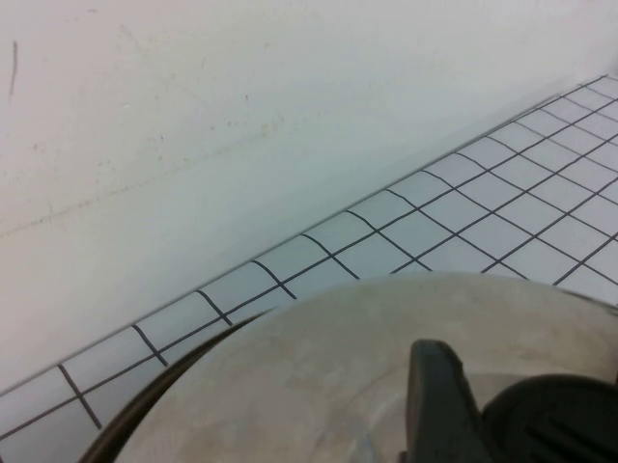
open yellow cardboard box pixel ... No open yellow cardboard box visible.
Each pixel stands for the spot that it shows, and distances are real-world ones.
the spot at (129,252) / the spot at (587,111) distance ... 57.1 cm.
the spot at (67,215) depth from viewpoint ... 35.5 cm.
